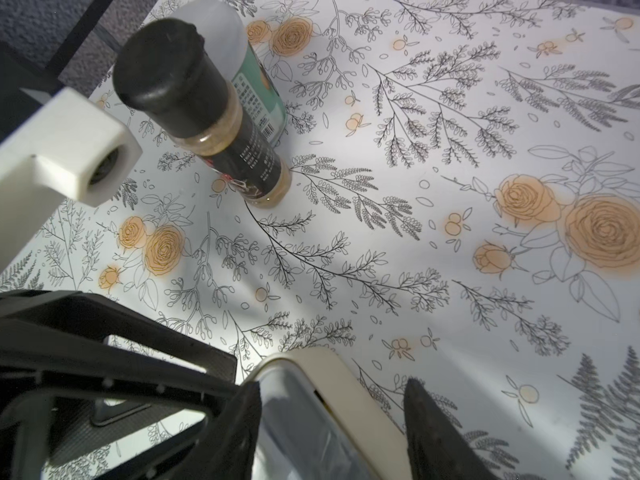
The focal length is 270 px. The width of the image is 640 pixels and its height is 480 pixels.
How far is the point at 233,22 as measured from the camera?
155 mm

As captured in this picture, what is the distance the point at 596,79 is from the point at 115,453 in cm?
38.8

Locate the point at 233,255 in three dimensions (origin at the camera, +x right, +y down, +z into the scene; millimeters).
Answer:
(-64, 11, 202)

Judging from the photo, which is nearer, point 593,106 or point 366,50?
point 593,106

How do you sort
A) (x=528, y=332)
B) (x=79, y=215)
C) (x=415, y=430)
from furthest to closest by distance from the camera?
(x=79, y=215)
(x=528, y=332)
(x=415, y=430)

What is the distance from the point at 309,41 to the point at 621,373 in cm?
28.9

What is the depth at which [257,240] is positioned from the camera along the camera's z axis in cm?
19.9

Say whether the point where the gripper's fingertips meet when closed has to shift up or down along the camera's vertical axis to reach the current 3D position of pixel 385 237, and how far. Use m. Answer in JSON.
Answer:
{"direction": "up", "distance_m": 0.053}

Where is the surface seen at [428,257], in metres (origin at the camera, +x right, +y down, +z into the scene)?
(0.067, 0.010, 0.162)

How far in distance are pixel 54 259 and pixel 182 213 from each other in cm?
14.0

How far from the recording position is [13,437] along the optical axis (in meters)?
0.070

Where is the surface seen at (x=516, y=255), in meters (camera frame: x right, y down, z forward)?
(0.111, 0.008, 0.149)

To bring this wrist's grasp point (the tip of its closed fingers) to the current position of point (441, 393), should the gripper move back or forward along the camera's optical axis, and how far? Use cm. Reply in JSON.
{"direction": "forward", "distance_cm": 4.8}

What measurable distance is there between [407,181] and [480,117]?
6.2cm

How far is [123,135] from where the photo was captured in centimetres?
10.3

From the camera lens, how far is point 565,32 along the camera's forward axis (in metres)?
0.172

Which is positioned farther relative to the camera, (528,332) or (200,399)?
(528,332)

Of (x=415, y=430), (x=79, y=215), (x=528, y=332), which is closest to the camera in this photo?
(x=415, y=430)

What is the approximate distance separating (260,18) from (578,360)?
0.338 m

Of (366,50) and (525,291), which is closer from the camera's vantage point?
(525,291)

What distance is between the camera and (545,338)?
13.6 cm

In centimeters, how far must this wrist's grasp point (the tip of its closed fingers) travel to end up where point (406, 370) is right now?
7.4

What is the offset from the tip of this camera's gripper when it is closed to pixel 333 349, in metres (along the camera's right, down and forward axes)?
(0.005, 0.012, 0.070)

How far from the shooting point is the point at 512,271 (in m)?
0.147

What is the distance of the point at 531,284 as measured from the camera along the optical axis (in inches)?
5.65

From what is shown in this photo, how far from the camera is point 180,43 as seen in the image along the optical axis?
0.112 meters

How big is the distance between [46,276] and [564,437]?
39.4cm
